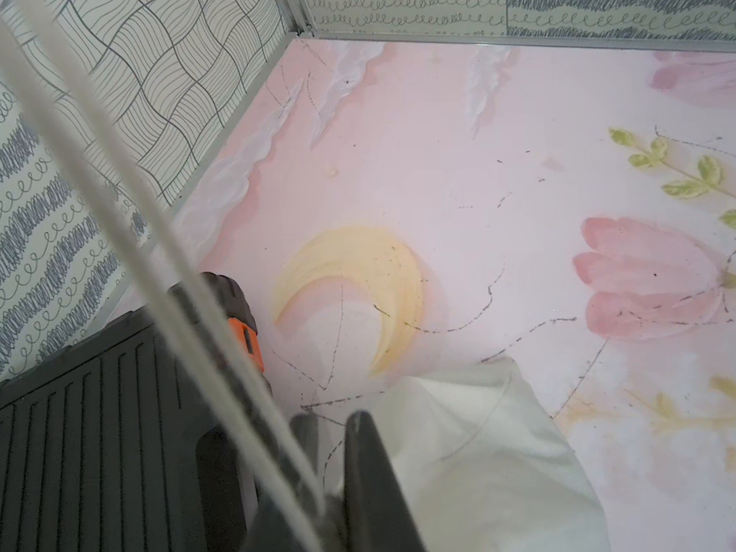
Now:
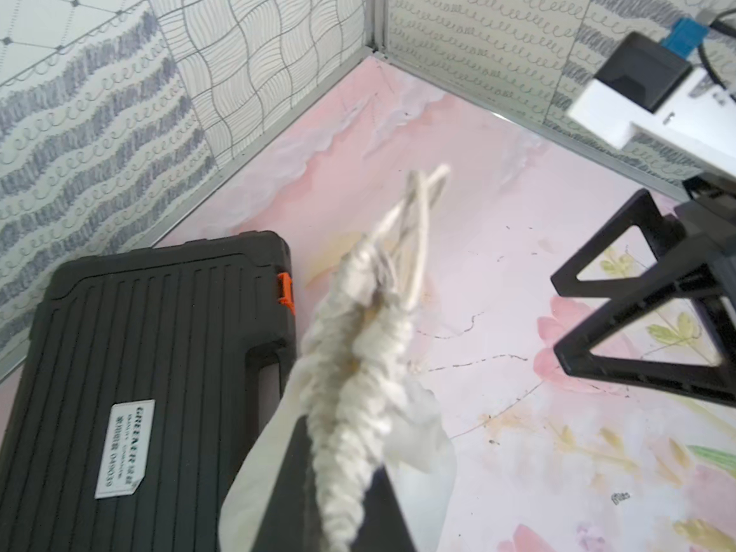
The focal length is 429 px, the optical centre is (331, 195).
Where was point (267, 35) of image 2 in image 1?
[155, 51]
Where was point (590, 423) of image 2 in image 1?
[692, 376]
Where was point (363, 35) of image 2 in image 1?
[282, 21]
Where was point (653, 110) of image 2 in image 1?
moved
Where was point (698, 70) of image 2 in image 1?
moved
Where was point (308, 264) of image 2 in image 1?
[270, 296]
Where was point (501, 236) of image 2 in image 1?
[494, 175]
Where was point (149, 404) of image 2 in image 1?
out of view
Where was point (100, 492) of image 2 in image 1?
out of view
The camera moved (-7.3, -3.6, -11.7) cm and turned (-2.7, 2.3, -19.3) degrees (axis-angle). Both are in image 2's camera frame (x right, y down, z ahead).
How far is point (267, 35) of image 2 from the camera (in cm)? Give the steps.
In image 1: (155, 51)
Lens distortion: small, but non-square pixels can throw off triangulation
Estimated depth ≈ 62.3 cm
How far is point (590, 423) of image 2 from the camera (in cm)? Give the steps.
In image 1: (692, 376)
Lens distortion: small, but non-square pixels can throw off triangulation
Estimated depth ≈ 43.1 cm
